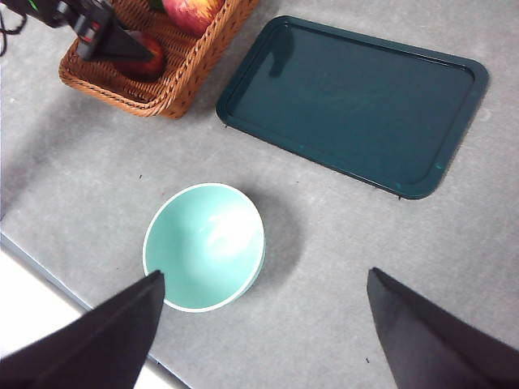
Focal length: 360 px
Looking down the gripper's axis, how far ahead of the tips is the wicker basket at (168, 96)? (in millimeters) About 310 mm
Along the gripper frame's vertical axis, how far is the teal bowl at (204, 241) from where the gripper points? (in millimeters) 118 mm down
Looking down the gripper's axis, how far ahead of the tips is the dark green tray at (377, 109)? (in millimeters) About 292 mm
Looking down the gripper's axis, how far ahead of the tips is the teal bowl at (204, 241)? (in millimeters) About 244 mm
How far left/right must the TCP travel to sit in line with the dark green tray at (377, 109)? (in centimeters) 11.9 cm right
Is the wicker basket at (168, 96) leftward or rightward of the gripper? Left
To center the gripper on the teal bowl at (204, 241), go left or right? Left
